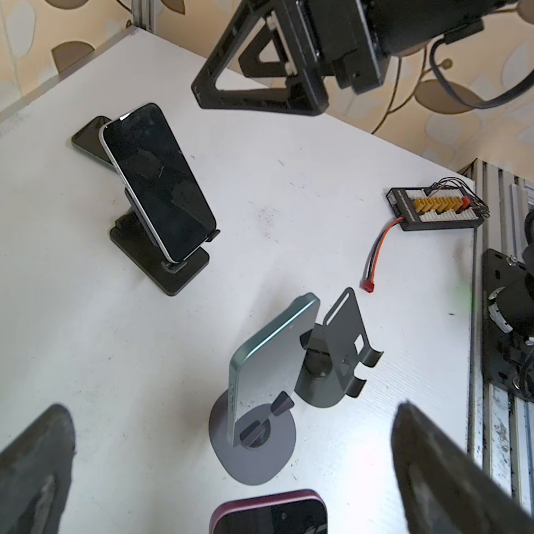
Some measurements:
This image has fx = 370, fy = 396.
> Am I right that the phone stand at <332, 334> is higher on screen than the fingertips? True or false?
True.
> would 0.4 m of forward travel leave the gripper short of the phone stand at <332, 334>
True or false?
false
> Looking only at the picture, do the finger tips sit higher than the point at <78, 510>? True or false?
True.
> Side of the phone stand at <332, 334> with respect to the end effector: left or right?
That's right.
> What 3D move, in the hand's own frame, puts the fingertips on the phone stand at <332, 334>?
The gripper should go 0.088 m right, 0.151 m down and 0.186 m forward.
